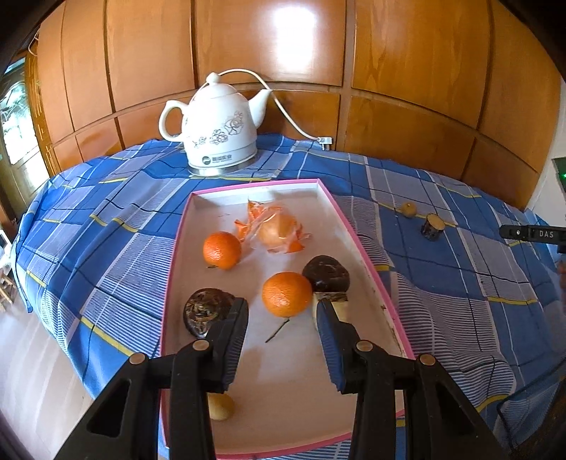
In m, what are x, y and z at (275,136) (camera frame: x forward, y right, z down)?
(0.508, -0.015, -0.285)

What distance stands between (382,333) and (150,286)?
239 mm

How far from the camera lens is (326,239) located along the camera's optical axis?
0.253 meters

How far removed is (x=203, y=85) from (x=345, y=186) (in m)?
0.444

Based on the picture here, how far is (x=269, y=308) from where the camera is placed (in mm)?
167

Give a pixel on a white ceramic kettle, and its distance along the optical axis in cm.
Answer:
(215, 131), 32.6 cm

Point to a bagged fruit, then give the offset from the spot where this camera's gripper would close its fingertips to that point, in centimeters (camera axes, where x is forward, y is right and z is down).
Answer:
(278, 228), offset (7.7, -0.2, -5.2)

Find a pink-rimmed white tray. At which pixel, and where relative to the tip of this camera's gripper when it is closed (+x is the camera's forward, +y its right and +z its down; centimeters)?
(182, 226), offset (10.6, -11.5, -5.9)

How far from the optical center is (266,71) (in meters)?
0.389

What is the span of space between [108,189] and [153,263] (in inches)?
13.19

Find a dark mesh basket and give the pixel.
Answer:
(530, 406)

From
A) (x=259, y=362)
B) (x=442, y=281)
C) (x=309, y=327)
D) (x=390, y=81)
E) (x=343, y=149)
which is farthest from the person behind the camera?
(x=343, y=149)

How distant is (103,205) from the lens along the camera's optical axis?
30.0 centimetres

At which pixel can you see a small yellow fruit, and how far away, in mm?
(220,406), 114 mm

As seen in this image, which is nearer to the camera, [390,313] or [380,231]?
[390,313]

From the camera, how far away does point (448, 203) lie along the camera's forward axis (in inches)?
13.54

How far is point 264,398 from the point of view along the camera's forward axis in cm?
13.5

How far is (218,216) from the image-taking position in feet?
0.939

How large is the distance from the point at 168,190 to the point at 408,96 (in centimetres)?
56.2

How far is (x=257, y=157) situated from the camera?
1.410 ft

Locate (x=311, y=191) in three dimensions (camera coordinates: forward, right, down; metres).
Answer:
(0.309, 0.044, -0.081)

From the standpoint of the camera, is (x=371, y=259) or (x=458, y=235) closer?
(x=371, y=259)

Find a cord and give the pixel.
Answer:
(294,125)
